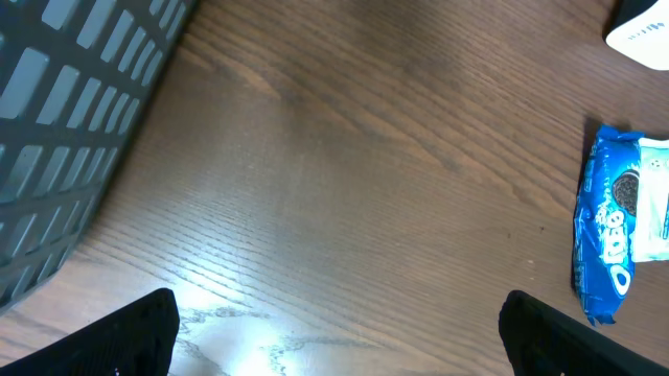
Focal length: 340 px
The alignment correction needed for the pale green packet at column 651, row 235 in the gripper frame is 32.2 centimetres to the right and 12.2 centimetres down.
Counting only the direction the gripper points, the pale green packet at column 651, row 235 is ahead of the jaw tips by 21.8 centimetres.
